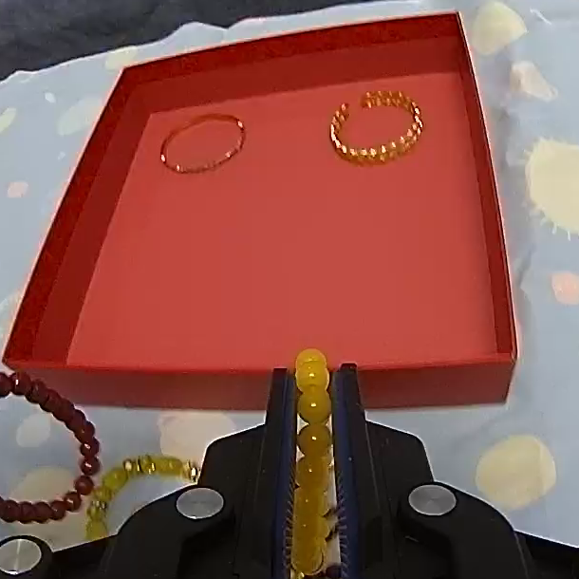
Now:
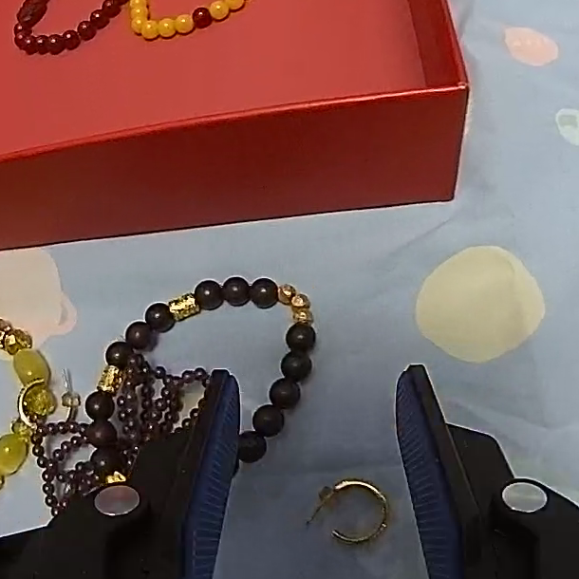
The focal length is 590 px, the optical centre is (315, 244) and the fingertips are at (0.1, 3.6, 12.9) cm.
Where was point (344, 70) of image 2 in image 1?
[435, 322]
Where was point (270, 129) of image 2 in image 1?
[385, 373]
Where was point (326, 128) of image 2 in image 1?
[422, 373]
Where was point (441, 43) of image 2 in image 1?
[504, 313]
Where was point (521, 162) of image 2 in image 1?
[552, 379]
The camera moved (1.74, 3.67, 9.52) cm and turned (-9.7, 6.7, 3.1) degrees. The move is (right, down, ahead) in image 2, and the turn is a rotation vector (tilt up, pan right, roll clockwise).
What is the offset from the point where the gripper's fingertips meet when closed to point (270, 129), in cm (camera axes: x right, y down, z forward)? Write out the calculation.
In image 1: (385, 373)
Lens distortion: small
Corrected for the turn = (385, 373) rotated by (9.7, -6.7, -3.1) degrees = (319, 269)
Shift in y = 269 - 129 = 140 px
Pixels from centre = 269 - 244 = 25 px
Depth = (focal length * move down - pixels from centre * move ahead) / shift = (590 * 3.67 - 25 * 9.52) / 140 = (2165.3 - 238) / 140 = 1927.3 / 140 = 13.8 cm
Right of the camera = (x - centre x) * depth / focal length = (270 - 315) * 13.8 / 590 = -1.1 cm
Down from the camera = (y - centre y) * depth / focal length = (129 - 244) * 13.8 / 590 = -2.7 cm
From the fingertips = (right, down, depth) - fingertips = (-1.1, -2.7, 13.8) - (0.1, 3.6, 12.9) = (-1.2, -6.3, 0.9) cm
If I closed now, would that point be between the fingertips? no
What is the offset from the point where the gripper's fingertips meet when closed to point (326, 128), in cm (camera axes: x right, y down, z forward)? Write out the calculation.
In image 1: (422, 373)
Lens distortion: small
Corrected for the turn = (422, 373) rotated by (9.7, -6.7, -3.1) degrees = (354, 266)
Shift in y = 266 - 128 = 138 px
Pixels from centre = 266 - 244 = 22 px
Depth = (focal length * move down - pixels from centre * move ahead) / shift = (590 * 3.67 - 22 * 9.52) / 138 = (2165.3 - 209.44) / 138 = 1955.86 / 138 = 14.2 cm
Right of the camera = (x - centre x) * depth / focal length = (326 - 315) * 14.2 / 590 = 0.3 cm
Down from the camera = (y - centre y) * depth / focal length = (128 - 244) * 14.2 / 590 = -2.8 cm
From the fingertips = (right, down, depth) - fingertips = (0.3, -2.8, 14.2) - (0.1, 3.6, 12.9) = (0.2, -6.4, 1.3) cm
If I closed now, would that point be between the fingertips? no
